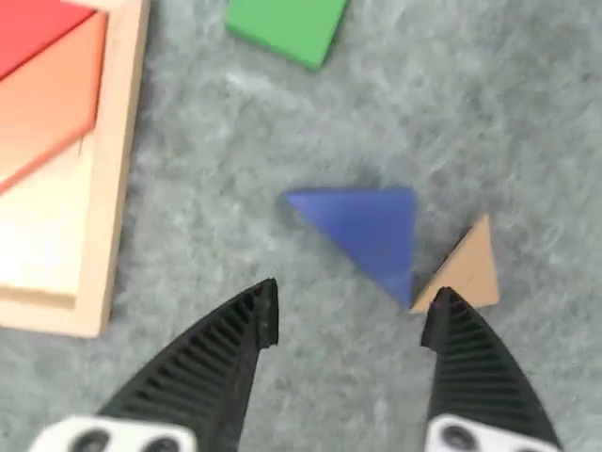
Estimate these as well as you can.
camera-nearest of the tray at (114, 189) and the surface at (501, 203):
tray at (114, 189)
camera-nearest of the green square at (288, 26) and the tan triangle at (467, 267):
green square
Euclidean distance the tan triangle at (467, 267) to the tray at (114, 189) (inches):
5.3
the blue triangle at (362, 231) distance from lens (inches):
6.3
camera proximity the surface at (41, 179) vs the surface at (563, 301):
surface at (41, 179)
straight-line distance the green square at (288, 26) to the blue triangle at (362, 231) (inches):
3.0
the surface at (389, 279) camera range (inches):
6.5
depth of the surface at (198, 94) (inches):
5.9
